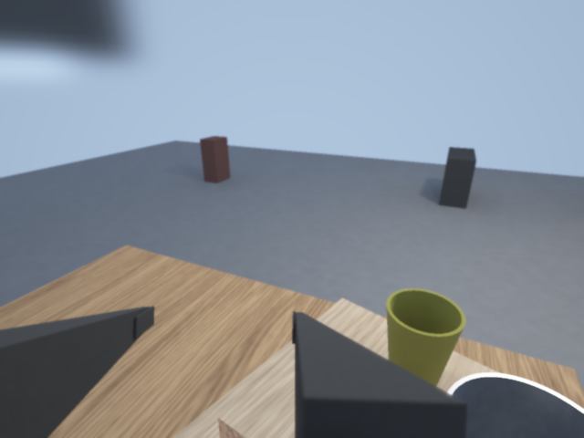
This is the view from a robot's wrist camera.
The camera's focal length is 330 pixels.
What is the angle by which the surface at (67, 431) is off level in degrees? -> ~0°
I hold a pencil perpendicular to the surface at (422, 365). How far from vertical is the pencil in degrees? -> ~82°
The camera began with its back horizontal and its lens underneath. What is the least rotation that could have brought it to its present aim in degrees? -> ~67°
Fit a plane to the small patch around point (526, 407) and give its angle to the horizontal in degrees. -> ~90°
